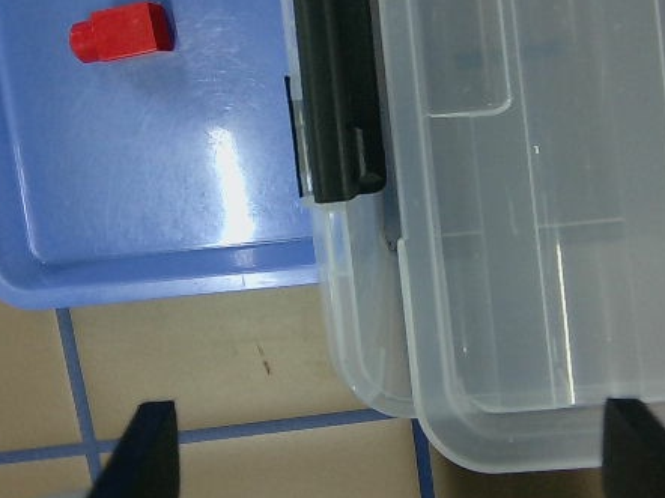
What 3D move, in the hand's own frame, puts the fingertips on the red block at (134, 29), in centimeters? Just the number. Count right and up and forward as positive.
[-14, 11, 29]
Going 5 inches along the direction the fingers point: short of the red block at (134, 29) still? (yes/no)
yes
